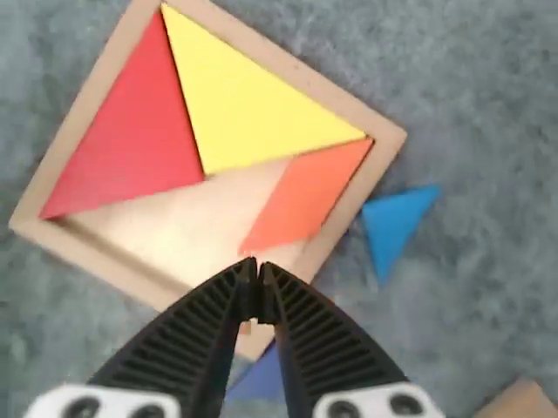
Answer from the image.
Of the two, the surface at <251, 307> and the surface at <171, 346>, which one is farther back?
surface at <251, 307>
What's the camera's distance to the surface at <426, 97> (m)? Just the number.
0.172
For this image, determine the depth of the surface at <51, 386>. (in m) Just the number.
0.188
Calculate the distance from the surface at <472, 337> to the surface at <511, 176>. (in m) Just the number.
0.077
